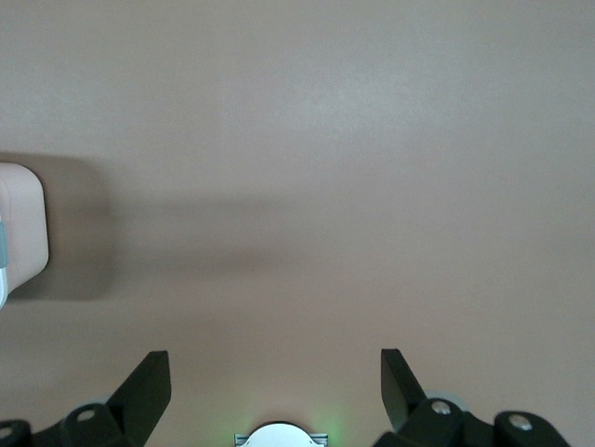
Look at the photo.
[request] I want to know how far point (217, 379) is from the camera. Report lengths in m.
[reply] 0.681 meters.
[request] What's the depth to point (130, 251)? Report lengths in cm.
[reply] 62.8 centimeters.
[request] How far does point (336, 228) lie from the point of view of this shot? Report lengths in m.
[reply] 0.621 meters.
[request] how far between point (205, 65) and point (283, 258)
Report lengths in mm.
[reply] 339 millimeters.
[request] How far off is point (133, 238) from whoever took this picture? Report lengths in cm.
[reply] 62.3 centimeters.
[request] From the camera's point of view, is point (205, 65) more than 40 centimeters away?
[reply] Yep.
